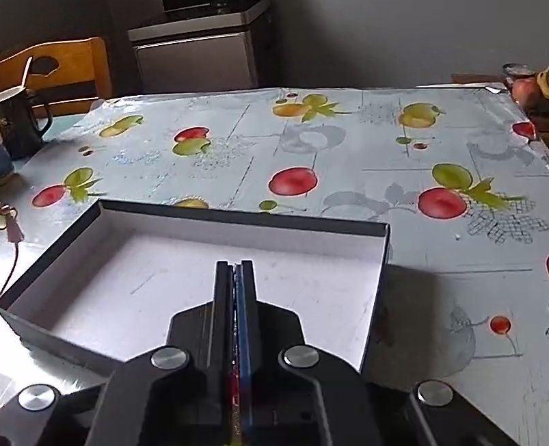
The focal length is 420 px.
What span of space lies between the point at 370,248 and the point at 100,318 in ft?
0.767

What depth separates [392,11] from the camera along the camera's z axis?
1.279m

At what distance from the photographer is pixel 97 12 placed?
141.0cm

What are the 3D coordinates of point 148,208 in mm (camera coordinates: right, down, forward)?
(-123, -13, 399)

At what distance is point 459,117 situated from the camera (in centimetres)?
54.7

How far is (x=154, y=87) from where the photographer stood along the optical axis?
1254 millimetres

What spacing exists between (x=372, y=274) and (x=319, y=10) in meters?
1.266

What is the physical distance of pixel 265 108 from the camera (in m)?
0.650

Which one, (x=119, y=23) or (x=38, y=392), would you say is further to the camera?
(x=119, y=23)

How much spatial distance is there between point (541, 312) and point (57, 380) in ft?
1.232

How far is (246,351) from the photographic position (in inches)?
3.45

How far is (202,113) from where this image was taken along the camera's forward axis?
66.8cm

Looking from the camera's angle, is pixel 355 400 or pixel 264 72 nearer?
pixel 355 400

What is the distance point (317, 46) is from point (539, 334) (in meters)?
1.359

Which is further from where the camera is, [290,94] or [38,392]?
[290,94]

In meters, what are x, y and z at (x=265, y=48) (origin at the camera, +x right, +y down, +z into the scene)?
(-0.022, -0.562, 1.287)

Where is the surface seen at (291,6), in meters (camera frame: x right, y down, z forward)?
(0.074, -0.756, 1.346)

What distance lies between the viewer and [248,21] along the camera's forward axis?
1.114 metres

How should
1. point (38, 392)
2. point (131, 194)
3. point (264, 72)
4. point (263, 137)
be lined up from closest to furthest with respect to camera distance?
1. point (38, 392)
2. point (131, 194)
3. point (263, 137)
4. point (264, 72)

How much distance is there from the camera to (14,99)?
1.944 ft

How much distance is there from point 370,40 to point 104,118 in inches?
40.05

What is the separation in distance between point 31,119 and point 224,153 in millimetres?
378

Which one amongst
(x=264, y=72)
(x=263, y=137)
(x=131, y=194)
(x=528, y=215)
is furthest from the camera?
(x=264, y=72)
